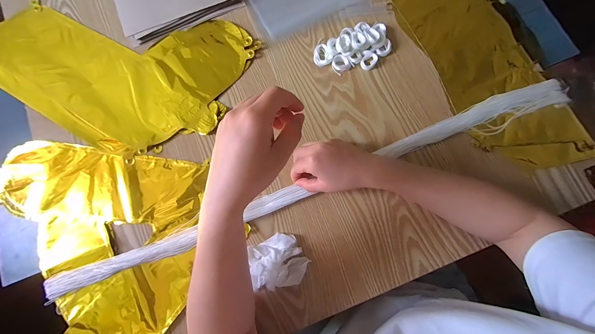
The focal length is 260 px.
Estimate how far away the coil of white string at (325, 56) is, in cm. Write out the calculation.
Opposite edges: (321, 43), (321, 67)
True span ≈ 3.9 cm
Span in the image = 67 − 43 = 24 px
Depth = focal length × true span / span in the image = 260 × 3.9 / 24 = 42.2 cm
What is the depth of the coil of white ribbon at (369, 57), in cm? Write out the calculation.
Opposite edges: (373, 52), (364, 69)
True span ≈ 3.3 cm
Span in the image = √((373 − 364)² + (69 − 52)²) = 19 px
Depth = focal length × true span / span in the image = 260 × 3.3 / 19 = 45.2 cm
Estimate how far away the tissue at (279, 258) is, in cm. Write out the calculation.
Opposite edges: (248, 261), (310, 261)
True span ≈ 8.7 cm
Span in the image = 310 − 248 = 62 px
Depth = focal length × true span / span in the image = 260 × 8.7 / 62 = 36.5 cm
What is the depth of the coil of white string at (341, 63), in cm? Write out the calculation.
Opposite edges: (335, 55), (345, 71)
True span ≈ 3.0 cm
Span in the image = √((345 − 335)² + (71 − 55)²) = 19 px
Depth = focal length × true span / span in the image = 260 × 3.0 / 19 = 41.1 cm
